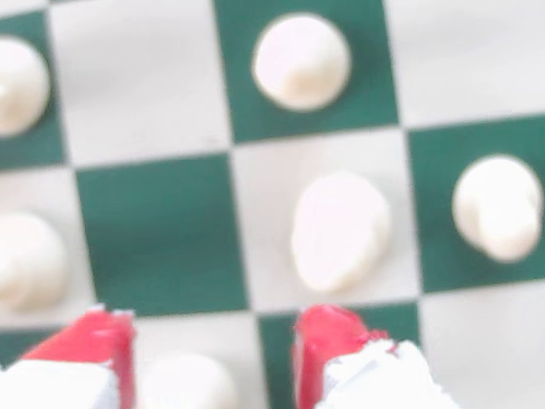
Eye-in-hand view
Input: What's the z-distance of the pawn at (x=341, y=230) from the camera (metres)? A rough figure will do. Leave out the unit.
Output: 0.18
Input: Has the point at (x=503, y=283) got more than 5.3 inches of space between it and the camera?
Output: yes
